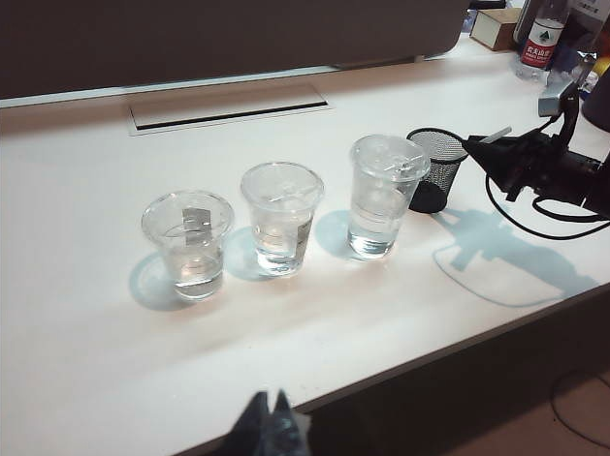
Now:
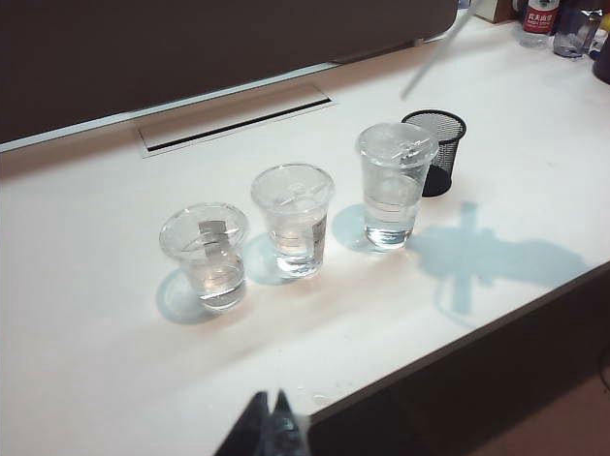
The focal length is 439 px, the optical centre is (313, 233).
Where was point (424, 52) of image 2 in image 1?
[423, 69]
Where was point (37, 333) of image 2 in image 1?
[0, 302]
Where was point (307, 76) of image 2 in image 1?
[307, 76]
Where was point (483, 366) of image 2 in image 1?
[441, 383]
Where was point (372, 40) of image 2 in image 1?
[375, 50]
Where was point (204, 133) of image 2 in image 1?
[196, 118]
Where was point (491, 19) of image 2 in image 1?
[491, 47]
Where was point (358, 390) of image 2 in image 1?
[324, 395]
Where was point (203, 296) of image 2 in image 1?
[178, 284]
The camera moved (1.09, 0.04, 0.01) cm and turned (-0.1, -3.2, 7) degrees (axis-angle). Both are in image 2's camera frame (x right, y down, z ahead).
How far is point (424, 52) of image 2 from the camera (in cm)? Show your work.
Same point in image 1: (423, 69)
Lens distortion: small
Without the rotation = (423, 69) rotated by (0.1, 3.2, -7) degrees = (428, 52)
Shift in x = 428 - 424 = 4 px, too small to triangulate
Estimated depth ≈ 107.2 cm
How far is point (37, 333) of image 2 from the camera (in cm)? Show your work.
Same point in image 1: (0, 302)
Lens distortion: small
Without the rotation = (0, 302) rotated by (0.1, 3.2, -7) degrees = (46, 334)
Shift in x = 46 - 37 = 9 px, too small to triangulate
Estimated depth ≈ 52.4 cm
